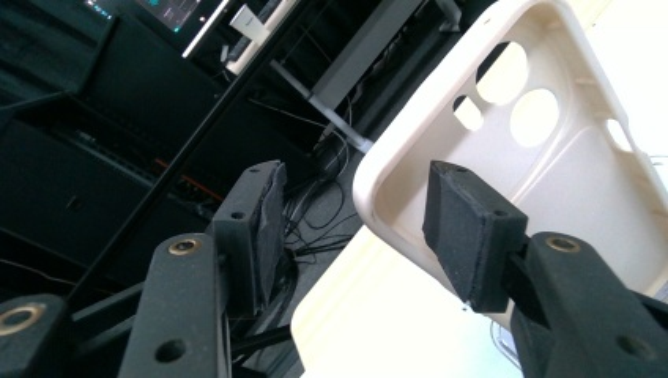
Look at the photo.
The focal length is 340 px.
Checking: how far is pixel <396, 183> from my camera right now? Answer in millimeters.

about 100 mm

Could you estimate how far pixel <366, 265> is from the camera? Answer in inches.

about 14.0 in

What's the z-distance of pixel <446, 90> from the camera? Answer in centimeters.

about 9.4 cm

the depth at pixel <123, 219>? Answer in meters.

about 1.120 m

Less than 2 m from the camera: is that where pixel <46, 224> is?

yep

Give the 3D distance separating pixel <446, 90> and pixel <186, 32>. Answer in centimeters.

about 139.2 cm

